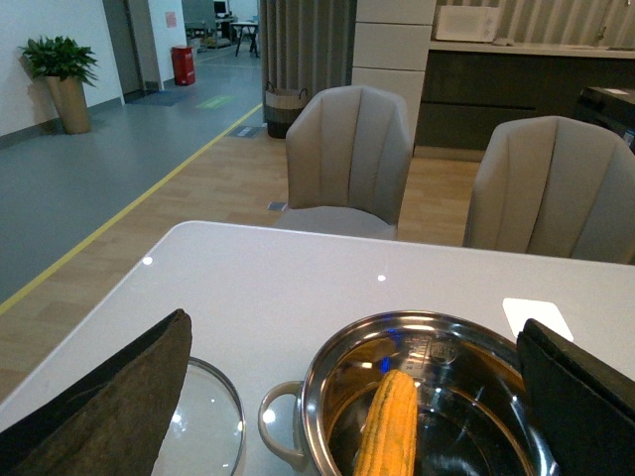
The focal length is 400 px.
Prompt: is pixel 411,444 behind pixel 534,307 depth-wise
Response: No.

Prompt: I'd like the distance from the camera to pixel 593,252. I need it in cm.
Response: 115.3 cm.

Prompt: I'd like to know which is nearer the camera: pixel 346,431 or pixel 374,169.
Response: Pixel 346,431.

